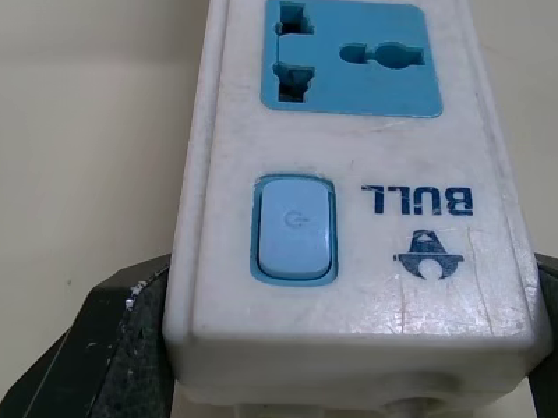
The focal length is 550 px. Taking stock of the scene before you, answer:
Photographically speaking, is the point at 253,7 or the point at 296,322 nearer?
the point at 296,322

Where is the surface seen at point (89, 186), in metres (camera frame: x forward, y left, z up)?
(0.126, 0.043, 0.005)

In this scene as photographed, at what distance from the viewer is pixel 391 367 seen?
7.9 centimetres

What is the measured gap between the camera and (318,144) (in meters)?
0.094

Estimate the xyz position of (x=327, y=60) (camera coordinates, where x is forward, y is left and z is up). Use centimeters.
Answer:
(10.7, -0.9, 2.9)

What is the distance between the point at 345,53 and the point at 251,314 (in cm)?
6.0

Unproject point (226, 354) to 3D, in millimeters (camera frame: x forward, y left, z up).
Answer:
(77, 7, -21)

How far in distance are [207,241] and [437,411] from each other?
4.8 cm

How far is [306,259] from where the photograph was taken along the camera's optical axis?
0.264ft

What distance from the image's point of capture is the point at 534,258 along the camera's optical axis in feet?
0.272

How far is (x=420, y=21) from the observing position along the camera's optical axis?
0.114 m

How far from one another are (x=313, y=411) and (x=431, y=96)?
0.060 m

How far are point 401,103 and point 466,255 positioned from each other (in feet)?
0.106

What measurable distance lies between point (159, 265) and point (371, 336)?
0.110ft

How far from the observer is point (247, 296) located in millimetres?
77

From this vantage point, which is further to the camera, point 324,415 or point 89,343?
point 324,415

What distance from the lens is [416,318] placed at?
0.077 meters

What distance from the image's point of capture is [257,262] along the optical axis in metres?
0.080

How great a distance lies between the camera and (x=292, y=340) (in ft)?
0.245
